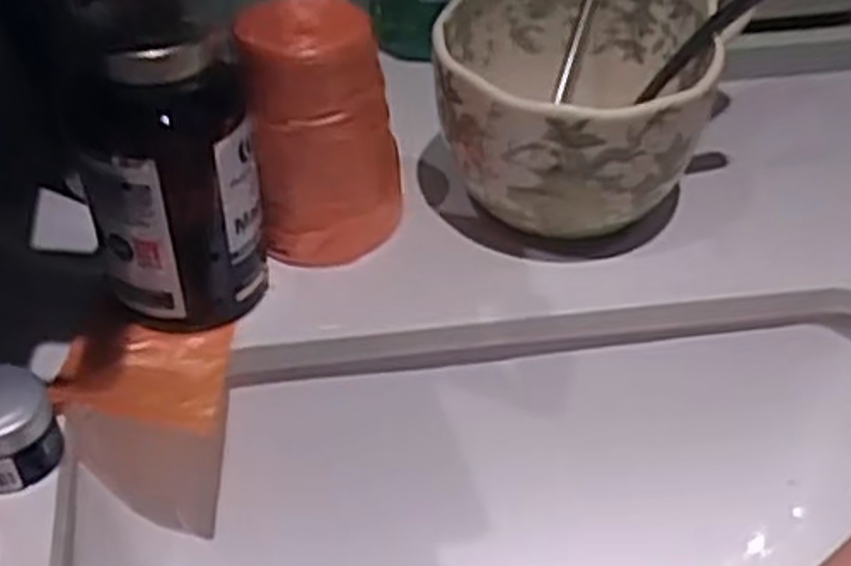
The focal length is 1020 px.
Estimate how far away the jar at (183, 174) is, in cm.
38.0
